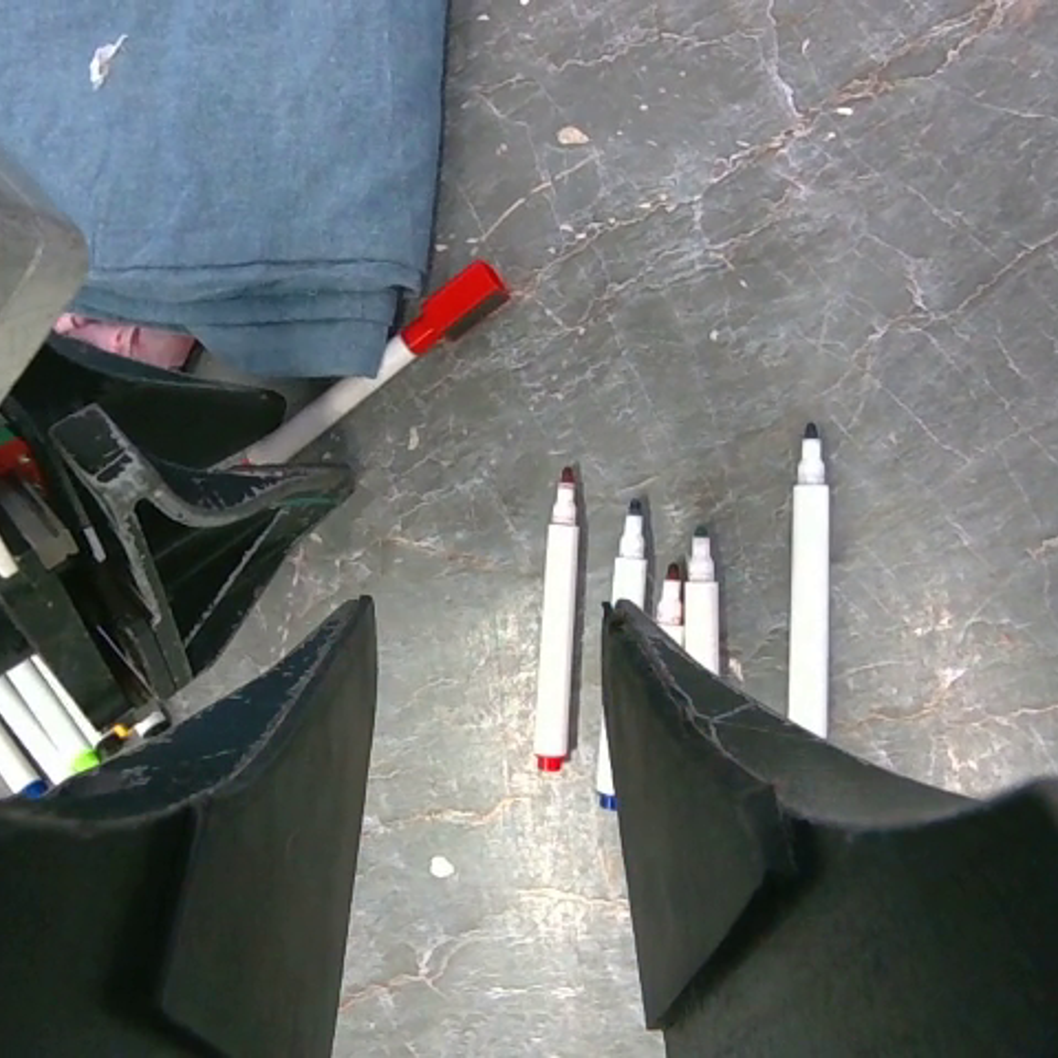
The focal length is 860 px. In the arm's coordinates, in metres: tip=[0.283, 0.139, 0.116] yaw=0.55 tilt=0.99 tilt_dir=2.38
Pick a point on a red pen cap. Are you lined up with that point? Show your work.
Red pen cap: pixel (477, 292)
Spot straight below the gripper: (624, 606)
Offset right in the image ≈ -0.039 m
Offset up in the image ≈ 0.091 m
Image right, in the arm's axes = (cos(yaw), sin(yaw)) = (cos(0.55), sin(0.55)) = (0.853, 0.523)
Image up, in the arm's axes = (-sin(yaw), cos(yaw)) = (-0.523, 0.853)
Move = offset right * image right + offset up * image up = -0.039 * (0.853, 0.523) + 0.091 * (-0.523, 0.853) = (-0.081, 0.057) m
Goal = tip + move = (0.283, 0.139) + (-0.081, 0.057) = (0.202, 0.196) m
Length of the move = sqrt((-0.081)^2 + 0.057^2) = 0.099 m
Lined up (within 0.02 m)? 0.099 >= 0.02, so no
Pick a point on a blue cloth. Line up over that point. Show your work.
Blue cloth: pixel (245, 175)
Spot straight below the gripper: (624, 606)
Offset right in the image ≈ -0.103 m
Offset up in the image ≈ 0.128 m
Image right, in the arm's axes = (cos(yaw), sin(yaw)) = (cos(0.55), sin(0.55)) = (0.853, 0.523)
Image up, in the arm's axes = (-sin(yaw), cos(yaw)) = (-0.523, 0.853)
Move = offset right * image right + offset up * image up = -0.103 * (0.853, 0.523) + 0.128 * (-0.523, 0.853) = (-0.155, 0.055) m
Goal = tip + move = (0.283, 0.139) + (-0.155, 0.055) = (0.128, 0.194) m
Length of the move = sqrt((-0.155)^2 + 0.055^2) = 0.164 m
Lined up before moving (within 0.02 m)? 0.164 >= 0.02, so no
